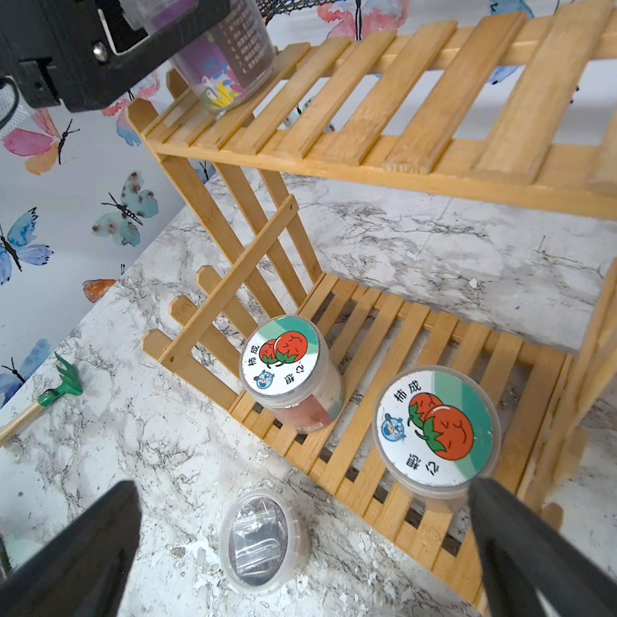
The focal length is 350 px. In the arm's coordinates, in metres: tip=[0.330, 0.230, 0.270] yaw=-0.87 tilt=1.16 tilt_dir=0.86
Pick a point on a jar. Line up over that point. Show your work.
Jar: at (291, 378)
Going straight down, the gripper lands at: (402, 569)
Offset right in the picture ≈ -0.061 m
Offset up in the picture ≈ 0.122 m
Picture right, in the arm's axes = (cos(yaw), sin(yaw)) = (cos(-0.87), sin(-0.87)) = (0.645, -0.764)
Picture up, in the arm's axes = (-sin(yaw), cos(yaw)) = (0.764, 0.645)
Move = offset right · picture right + offset up · picture up = -0.061 · (0.645, -0.764) + 0.122 · (0.764, 0.645) = (0.054, 0.125) m
Target = tip + move = (0.330, 0.230) + (0.054, 0.125) = (0.384, 0.355) m
Length of the move = √(0.054² + 0.125²) = 0.136 m
Already lined up (within 0.02 m)? 0.136 ≥ 0.02, so no
